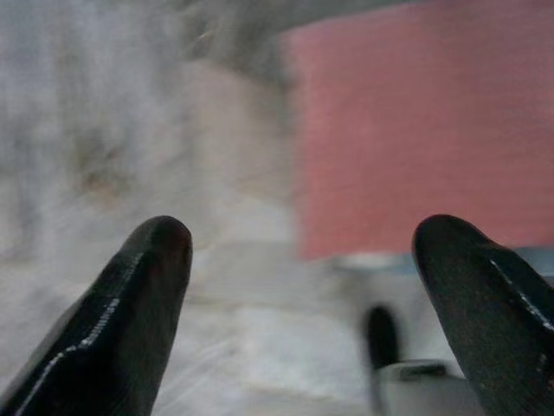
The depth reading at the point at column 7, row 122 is 85.3 cm.
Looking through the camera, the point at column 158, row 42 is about 82.2 cm away.
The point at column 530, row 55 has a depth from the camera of 27.0 cm.
